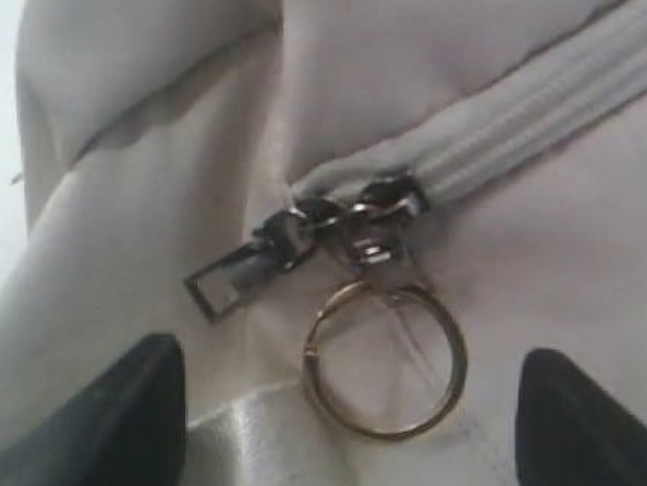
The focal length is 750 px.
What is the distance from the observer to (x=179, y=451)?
119 mm

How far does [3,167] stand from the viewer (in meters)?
0.25

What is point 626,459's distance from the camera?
85 mm

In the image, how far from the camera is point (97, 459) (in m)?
0.08

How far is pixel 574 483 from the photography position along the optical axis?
9.6cm

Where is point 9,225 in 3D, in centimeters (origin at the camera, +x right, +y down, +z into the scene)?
(-10.1, -0.6, 24.9)

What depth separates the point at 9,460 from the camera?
0.08 m

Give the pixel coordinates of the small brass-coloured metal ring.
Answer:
(388,360)

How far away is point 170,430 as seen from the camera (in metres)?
0.11

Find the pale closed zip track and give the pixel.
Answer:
(602, 81)

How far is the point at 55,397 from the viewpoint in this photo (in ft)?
0.52

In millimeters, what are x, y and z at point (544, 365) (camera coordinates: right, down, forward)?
(33, 18, 110)
